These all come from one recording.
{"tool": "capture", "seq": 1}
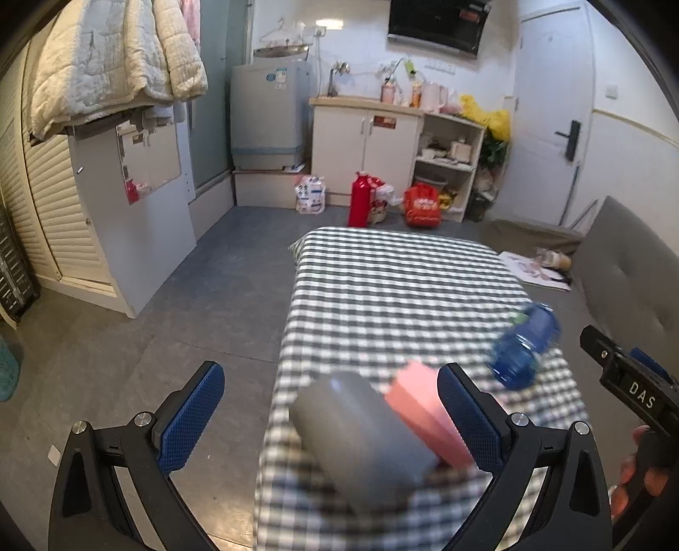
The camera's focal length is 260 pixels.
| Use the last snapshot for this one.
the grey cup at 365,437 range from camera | 144 mm. |
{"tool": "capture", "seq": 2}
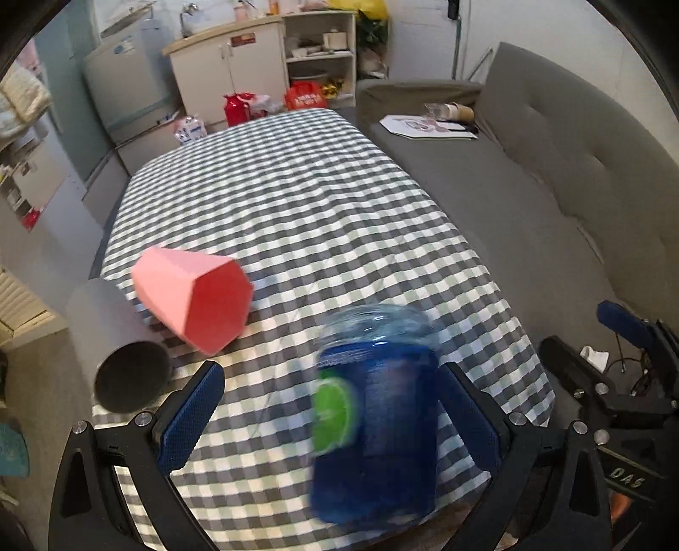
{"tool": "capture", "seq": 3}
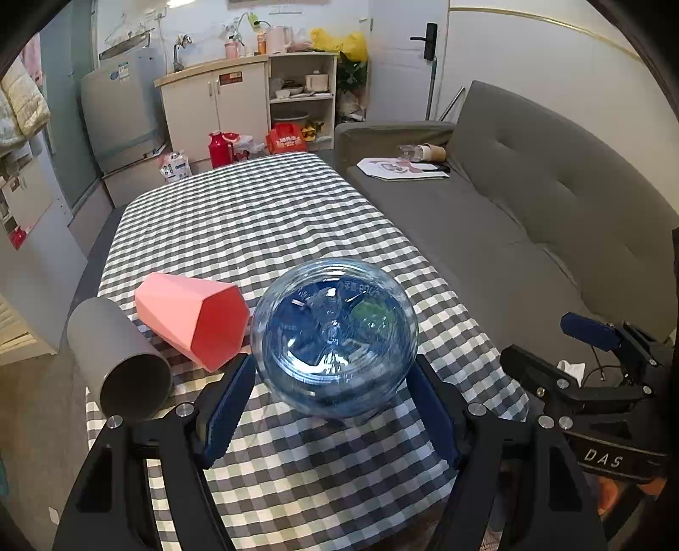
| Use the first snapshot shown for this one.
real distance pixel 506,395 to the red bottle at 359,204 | 1399 mm. |
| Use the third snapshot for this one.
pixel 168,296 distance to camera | 171 mm. |
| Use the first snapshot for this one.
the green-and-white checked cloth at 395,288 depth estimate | 360 mm. |
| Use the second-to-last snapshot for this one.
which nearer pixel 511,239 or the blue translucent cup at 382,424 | The blue translucent cup at 382,424. |
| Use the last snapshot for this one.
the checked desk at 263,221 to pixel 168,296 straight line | 183 mm. |
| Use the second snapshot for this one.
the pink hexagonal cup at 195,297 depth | 138 mm. |
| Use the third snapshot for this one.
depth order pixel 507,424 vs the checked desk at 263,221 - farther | The checked desk at 263,221. |
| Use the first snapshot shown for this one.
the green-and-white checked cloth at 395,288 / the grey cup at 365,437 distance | 246 mm. |
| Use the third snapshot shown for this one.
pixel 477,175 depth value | 849 mm. |
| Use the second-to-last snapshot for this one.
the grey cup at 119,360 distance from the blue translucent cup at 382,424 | 209 mm. |
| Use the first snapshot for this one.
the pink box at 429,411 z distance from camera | 175 mm. |
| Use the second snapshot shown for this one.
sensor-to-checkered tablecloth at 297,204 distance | 261 mm. |
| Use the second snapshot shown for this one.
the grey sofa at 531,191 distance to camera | 591 mm. |
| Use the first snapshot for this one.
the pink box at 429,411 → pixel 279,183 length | 1783 mm. |
